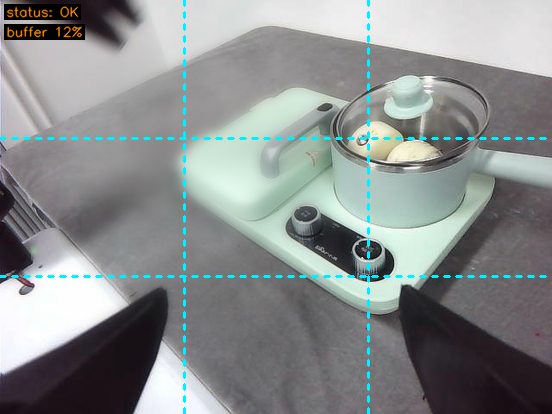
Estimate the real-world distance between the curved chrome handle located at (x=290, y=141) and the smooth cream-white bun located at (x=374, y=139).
99 mm or so.
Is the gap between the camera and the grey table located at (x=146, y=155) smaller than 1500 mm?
Yes
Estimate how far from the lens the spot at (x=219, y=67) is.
Depth: 957 mm.
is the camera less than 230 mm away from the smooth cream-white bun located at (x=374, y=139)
No
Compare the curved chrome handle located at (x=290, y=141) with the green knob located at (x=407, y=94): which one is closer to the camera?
It looks like the green knob is nearer.
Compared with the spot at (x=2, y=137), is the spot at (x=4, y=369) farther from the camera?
No
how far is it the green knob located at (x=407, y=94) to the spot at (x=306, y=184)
About 172 mm apart.
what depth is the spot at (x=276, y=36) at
1058 mm.
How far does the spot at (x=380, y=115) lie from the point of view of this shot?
Around 462 mm.
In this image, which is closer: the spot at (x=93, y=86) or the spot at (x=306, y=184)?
The closer one is the spot at (x=306, y=184).
